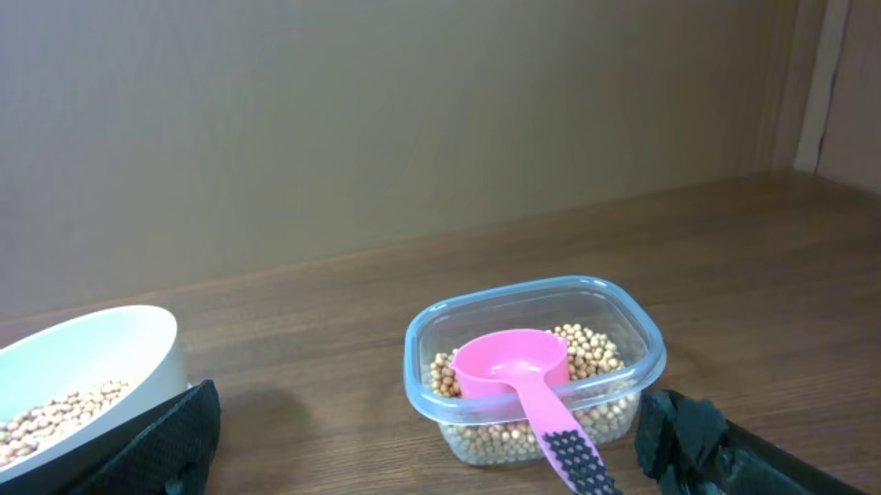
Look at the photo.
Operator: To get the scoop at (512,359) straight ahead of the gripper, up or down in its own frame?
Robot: Down.
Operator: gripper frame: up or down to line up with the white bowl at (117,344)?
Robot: Down.
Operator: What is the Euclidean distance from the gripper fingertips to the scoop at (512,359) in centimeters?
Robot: 23.9 cm.
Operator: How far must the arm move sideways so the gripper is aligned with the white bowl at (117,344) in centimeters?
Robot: 26.7 cm to the left.
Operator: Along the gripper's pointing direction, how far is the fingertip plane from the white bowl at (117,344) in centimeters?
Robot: 22.8 cm.
